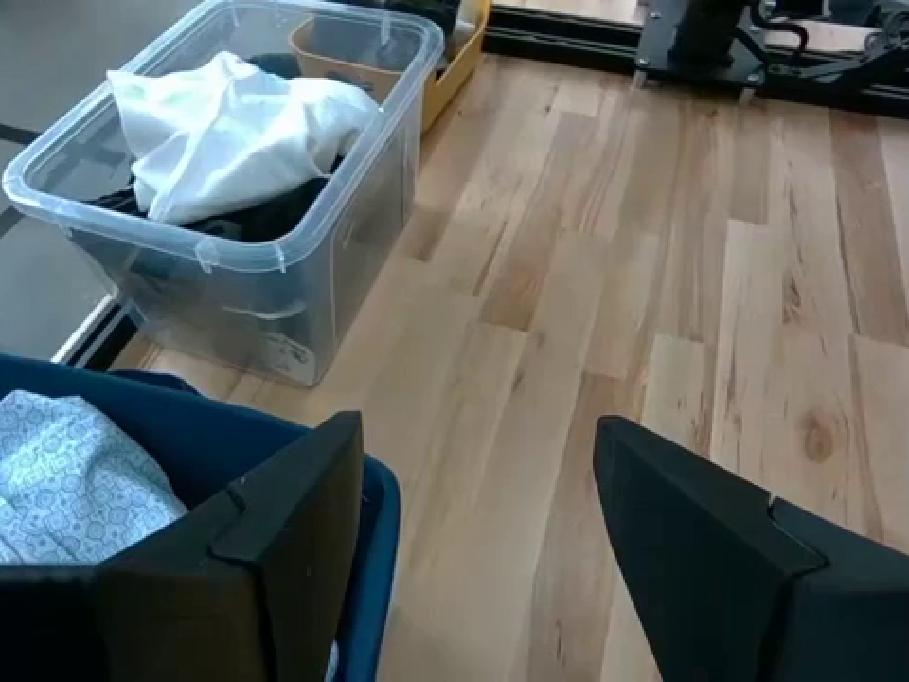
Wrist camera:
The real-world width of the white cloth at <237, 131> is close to 14.7 cm.
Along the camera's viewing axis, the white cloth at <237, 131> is 35.9 cm out.
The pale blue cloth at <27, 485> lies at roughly 24.5 cm from the camera.
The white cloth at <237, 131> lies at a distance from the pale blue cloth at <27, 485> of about 22.1 cm.
